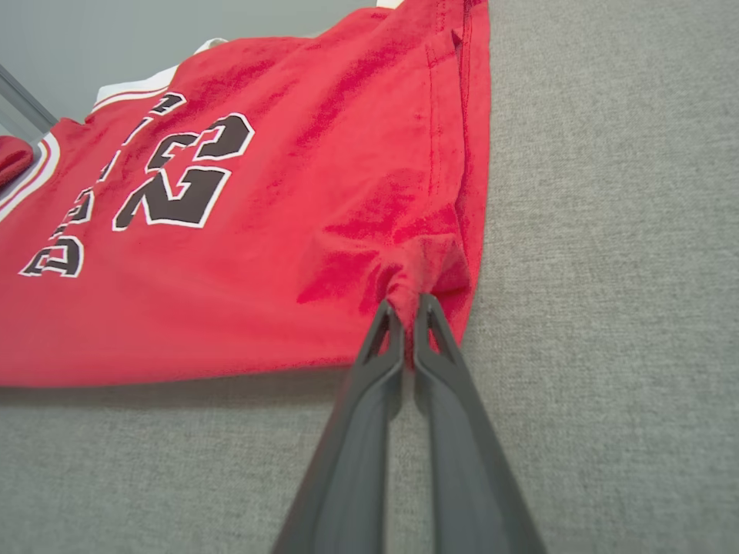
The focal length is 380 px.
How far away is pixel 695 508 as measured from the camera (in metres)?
0.088

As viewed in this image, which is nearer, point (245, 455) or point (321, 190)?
point (245, 455)

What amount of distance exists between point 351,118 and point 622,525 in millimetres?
209

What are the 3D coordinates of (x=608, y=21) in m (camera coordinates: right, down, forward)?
(0.136, -0.146, 0.201)

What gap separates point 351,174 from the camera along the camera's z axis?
184mm

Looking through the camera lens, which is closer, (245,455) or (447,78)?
(245,455)

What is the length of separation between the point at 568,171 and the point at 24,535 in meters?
0.283

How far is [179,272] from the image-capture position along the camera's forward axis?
18.7 cm

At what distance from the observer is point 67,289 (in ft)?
0.712

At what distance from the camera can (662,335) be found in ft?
0.353

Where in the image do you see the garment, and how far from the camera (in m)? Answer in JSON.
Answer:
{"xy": [249, 230], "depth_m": 0.189}

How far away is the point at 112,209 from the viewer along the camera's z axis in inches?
9.57

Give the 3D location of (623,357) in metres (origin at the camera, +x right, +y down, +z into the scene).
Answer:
(0.077, 0.024, 0.109)

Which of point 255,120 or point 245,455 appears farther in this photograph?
point 255,120

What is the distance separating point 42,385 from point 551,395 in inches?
9.01

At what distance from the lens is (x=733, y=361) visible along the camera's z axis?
0.322ft

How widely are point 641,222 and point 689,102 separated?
0.070 m

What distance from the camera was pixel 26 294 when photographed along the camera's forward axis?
232 millimetres
